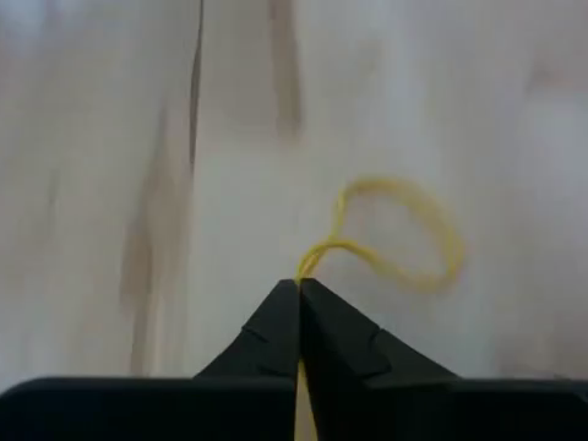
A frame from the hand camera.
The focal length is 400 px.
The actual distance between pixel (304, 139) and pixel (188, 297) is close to 7 cm.
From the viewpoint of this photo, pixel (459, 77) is 16 cm away.
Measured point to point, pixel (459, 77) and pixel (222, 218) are 11 cm apart.
